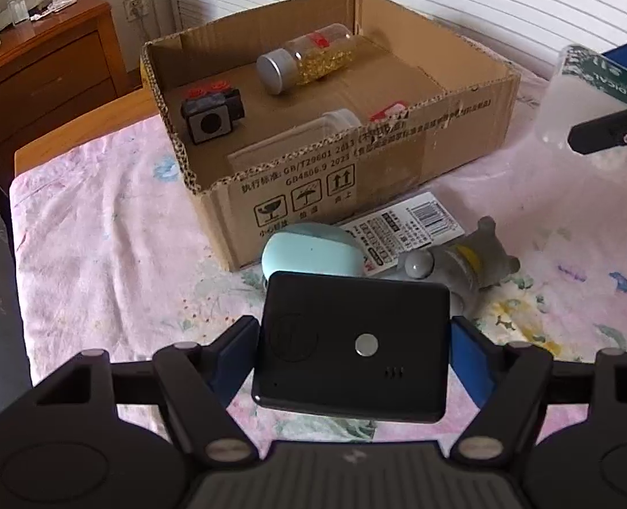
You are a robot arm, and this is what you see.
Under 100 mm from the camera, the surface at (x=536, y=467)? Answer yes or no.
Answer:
Yes.
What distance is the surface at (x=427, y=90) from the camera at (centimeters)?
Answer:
37.2 cm.
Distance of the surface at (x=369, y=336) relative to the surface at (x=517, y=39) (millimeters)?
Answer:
595 mm.
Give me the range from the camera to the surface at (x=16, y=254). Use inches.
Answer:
12.0 in.
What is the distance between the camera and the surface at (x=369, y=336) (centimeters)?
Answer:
13.0 cm.
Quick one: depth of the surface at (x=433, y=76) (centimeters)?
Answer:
38.0 cm.
